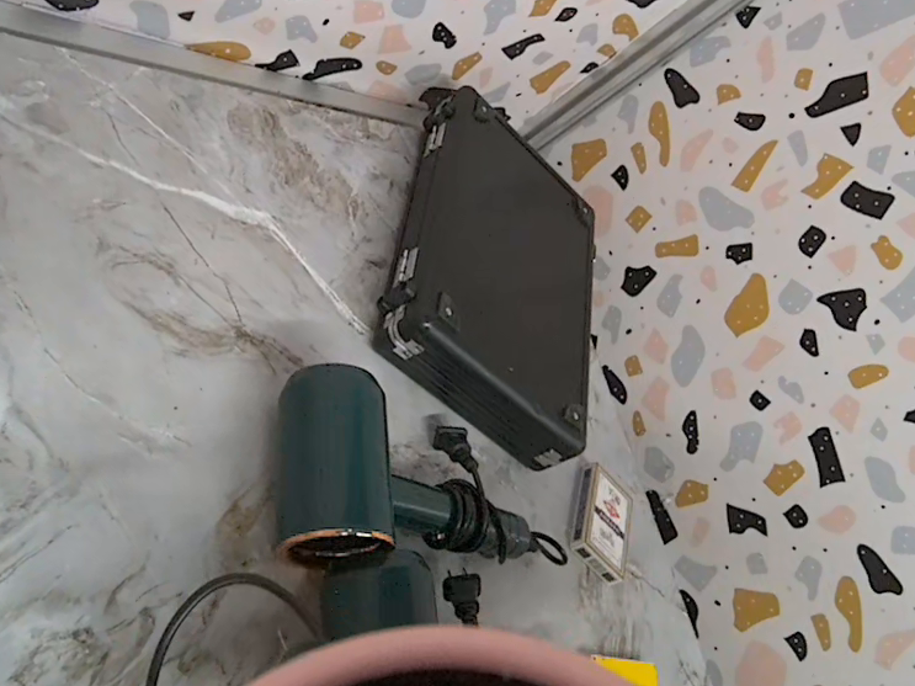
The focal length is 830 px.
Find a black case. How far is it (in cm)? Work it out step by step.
Location: (490, 283)
Opposite edges: (479, 429), (490, 104)
Span in the image = sqrt((490 - 479)^2 + (429 - 104)^2) = 325 px
Physical span ≈ 29.6 cm
Distance = focal length * physical span / span in the image = 830 * 29.6 / 325 = 75.6 cm
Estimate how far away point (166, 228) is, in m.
0.56
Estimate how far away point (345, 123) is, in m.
0.73
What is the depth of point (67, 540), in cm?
44.4
